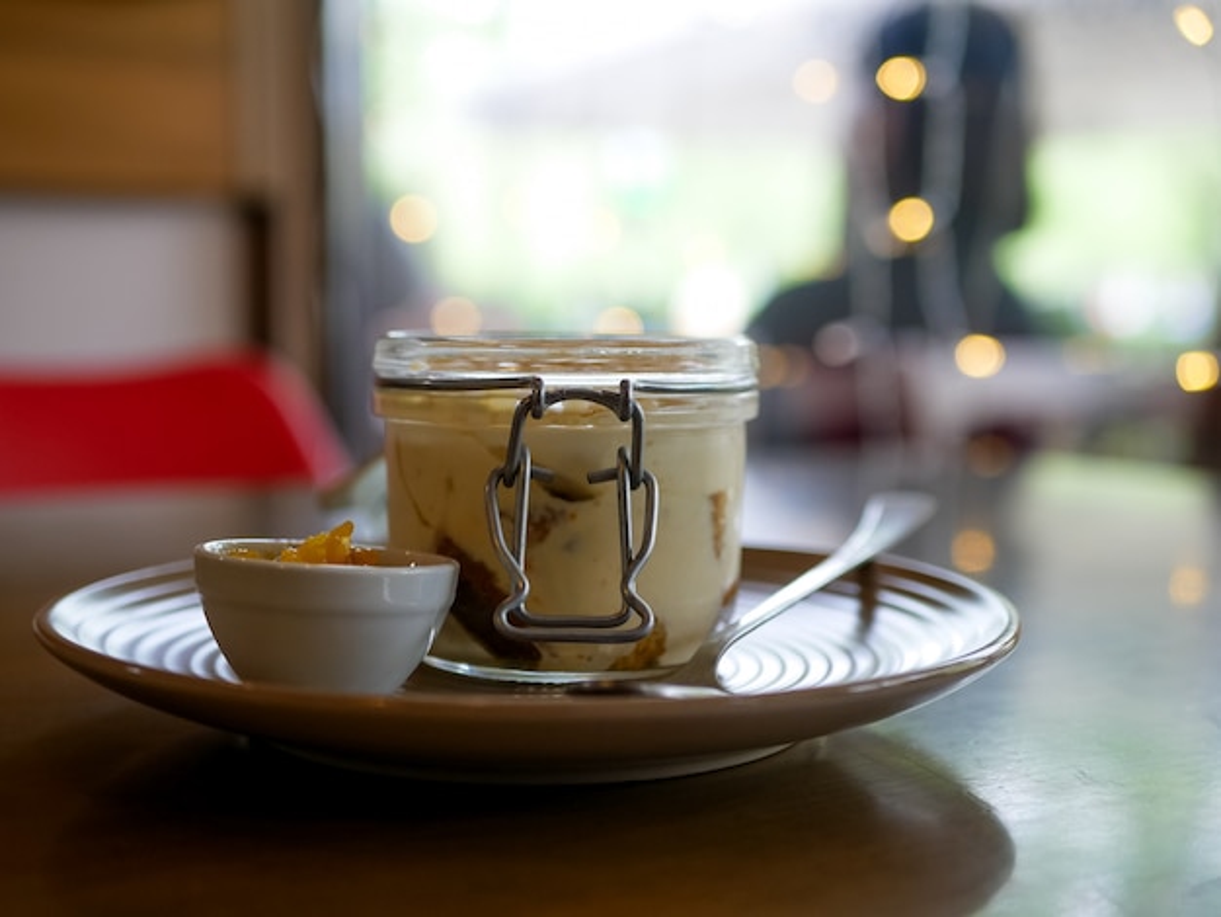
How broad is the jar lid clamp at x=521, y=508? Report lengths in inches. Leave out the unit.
1.5
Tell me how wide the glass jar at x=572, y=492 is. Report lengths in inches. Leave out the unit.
3.5
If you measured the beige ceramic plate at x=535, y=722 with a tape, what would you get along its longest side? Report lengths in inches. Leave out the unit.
7.9
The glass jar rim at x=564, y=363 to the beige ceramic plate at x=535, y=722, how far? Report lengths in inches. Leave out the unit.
4.8
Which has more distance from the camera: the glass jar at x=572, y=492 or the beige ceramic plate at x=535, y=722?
glass jar
